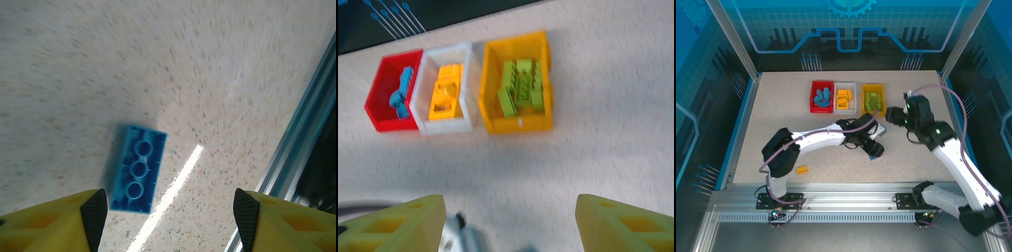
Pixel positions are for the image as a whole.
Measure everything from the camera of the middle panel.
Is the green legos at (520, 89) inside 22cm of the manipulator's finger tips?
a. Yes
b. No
b
